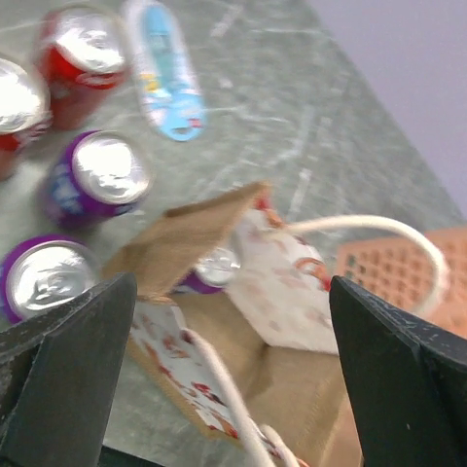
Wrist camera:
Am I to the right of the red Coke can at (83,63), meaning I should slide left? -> yes
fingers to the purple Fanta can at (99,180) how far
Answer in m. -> Distance from the claw tips to the purple Fanta can at (99,180) is estimated at 0.164 m.
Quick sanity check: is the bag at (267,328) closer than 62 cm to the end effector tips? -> yes
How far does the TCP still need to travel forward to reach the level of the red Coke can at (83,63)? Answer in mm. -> Moving straight along its axis, the tool tip reaches the level of the red Coke can at (83,63) after 186 mm.
